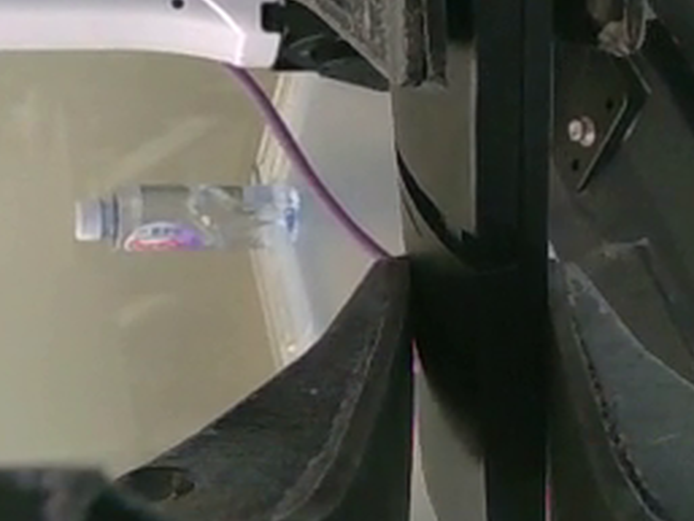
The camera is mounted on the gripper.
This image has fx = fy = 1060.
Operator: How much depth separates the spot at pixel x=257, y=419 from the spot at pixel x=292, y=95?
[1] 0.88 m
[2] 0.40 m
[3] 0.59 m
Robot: [1] 0.88 m
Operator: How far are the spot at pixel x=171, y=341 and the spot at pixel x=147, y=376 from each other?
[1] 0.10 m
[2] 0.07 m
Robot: [2] 0.07 m
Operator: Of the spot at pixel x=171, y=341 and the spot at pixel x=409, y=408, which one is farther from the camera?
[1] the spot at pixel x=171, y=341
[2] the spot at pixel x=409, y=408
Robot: [1] the spot at pixel x=171, y=341
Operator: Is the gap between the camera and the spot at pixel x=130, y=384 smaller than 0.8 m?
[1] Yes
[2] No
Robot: [2] No
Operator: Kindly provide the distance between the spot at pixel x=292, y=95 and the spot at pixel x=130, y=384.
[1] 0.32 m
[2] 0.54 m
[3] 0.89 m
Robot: [3] 0.89 m
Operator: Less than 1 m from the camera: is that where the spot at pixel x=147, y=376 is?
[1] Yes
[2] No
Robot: [2] No
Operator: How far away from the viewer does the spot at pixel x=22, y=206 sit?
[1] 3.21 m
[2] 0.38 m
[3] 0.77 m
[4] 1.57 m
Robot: [4] 1.57 m
